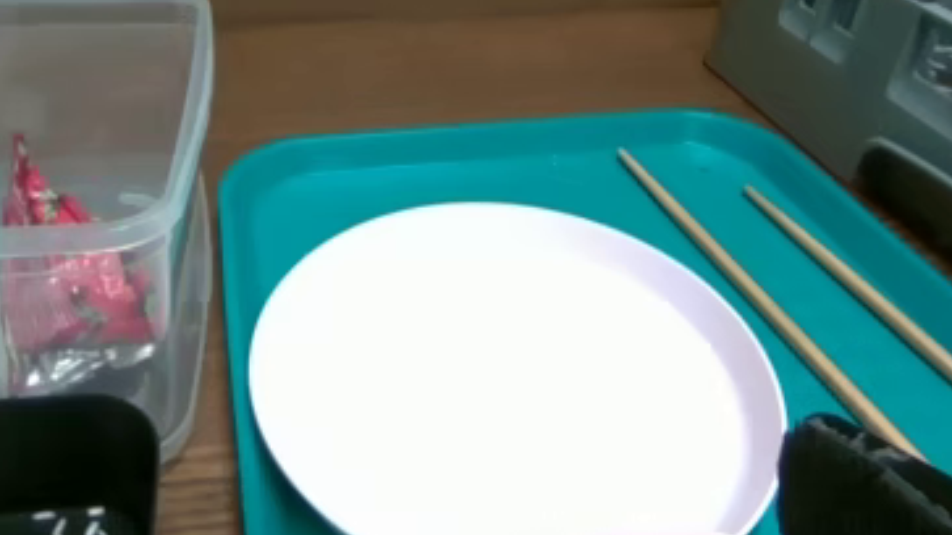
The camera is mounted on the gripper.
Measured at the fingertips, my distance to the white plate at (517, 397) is 228 millimetres.
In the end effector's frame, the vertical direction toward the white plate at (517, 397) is down.
